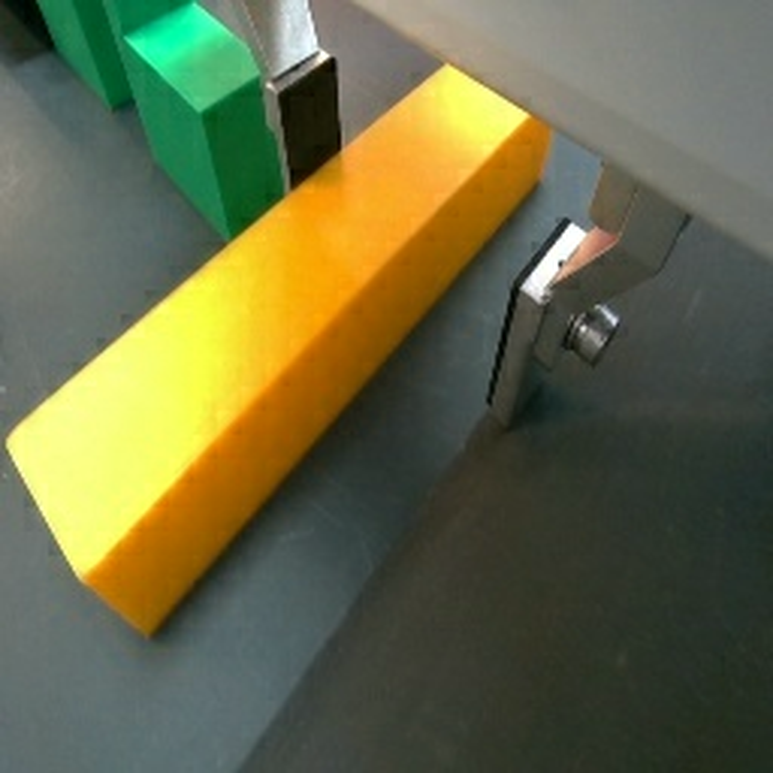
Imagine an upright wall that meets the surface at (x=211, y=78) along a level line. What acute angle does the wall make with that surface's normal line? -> 0°
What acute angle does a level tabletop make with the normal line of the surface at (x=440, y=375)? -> 90°
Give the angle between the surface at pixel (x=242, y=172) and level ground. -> 88°
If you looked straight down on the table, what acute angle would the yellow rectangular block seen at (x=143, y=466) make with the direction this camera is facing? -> 40°
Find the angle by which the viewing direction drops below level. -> 56°
